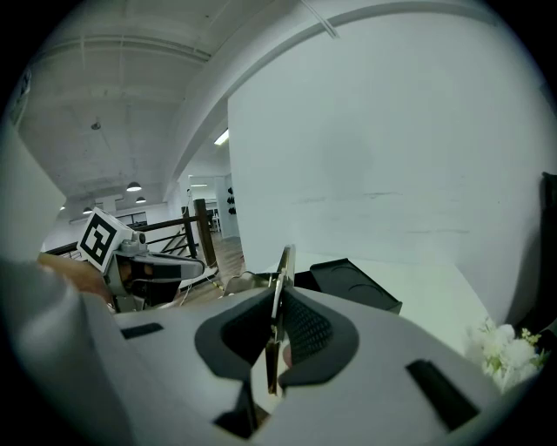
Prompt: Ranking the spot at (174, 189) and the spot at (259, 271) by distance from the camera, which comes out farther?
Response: the spot at (174, 189)

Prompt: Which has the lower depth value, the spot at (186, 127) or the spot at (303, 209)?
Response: the spot at (303, 209)

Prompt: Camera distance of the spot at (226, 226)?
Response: roughly 4.73 m

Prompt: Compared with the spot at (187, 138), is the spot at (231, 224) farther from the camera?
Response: yes

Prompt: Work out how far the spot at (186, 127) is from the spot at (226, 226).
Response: roughly 3.59 m

